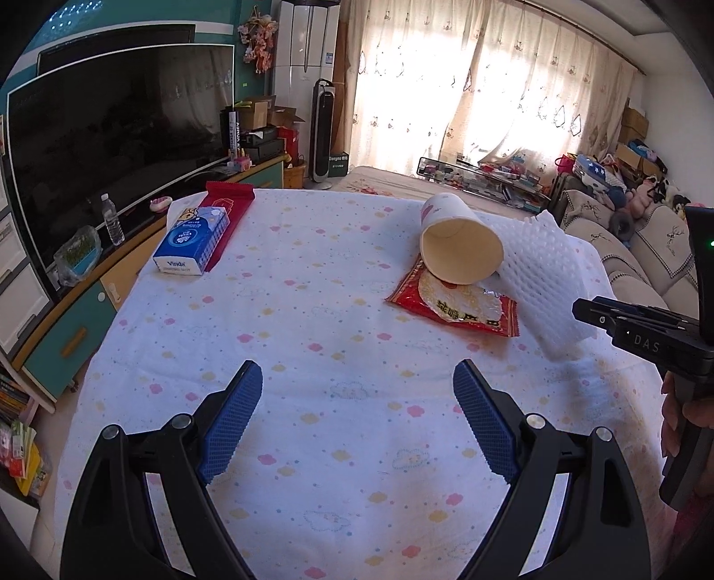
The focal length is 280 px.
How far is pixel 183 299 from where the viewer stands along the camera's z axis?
19.8 centimetres

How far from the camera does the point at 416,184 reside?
2.059 metres

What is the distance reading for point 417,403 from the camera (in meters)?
0.156

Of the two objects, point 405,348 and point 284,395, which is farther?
point 405,348

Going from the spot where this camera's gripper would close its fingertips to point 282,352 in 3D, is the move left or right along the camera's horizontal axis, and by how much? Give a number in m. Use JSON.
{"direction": "left", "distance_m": 0.047}

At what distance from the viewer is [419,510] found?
0.351ft

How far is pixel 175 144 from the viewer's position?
3.760 feet

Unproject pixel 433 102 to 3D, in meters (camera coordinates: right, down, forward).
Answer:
(0.749, -1.798, 2.044)

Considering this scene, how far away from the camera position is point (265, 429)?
0.443 feet

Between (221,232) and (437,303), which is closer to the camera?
(437,303)

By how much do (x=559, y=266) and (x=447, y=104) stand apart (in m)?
2.609

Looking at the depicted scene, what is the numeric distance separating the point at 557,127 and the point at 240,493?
308.0 cm

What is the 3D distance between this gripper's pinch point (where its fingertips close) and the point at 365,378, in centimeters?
4.2

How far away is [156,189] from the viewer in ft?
3.670

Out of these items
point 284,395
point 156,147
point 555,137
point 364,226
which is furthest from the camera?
point 555,137

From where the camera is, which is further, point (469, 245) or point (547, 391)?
point (469, 245)

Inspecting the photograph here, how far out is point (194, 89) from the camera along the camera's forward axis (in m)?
1.058

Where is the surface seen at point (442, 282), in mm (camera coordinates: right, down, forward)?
(79, -10, 236)

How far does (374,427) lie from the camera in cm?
14.4

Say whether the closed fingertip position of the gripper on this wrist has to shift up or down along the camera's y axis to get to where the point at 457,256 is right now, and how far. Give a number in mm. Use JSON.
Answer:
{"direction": "up", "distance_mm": 67}

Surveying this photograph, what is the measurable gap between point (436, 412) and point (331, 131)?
249.6cm

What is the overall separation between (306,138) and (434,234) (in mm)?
2254

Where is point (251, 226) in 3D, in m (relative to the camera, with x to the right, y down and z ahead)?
(-0.113, -0.073, 0.281)

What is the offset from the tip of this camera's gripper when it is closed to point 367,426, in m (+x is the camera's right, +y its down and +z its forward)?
(0.008, 0.041, 0.013)

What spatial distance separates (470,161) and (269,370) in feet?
9.176

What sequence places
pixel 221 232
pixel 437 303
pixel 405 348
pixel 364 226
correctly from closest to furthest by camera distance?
pixel 405 348, pixel 437 303, pixel 221 232, pixel 364 226

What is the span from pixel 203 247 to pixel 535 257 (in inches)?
12.23
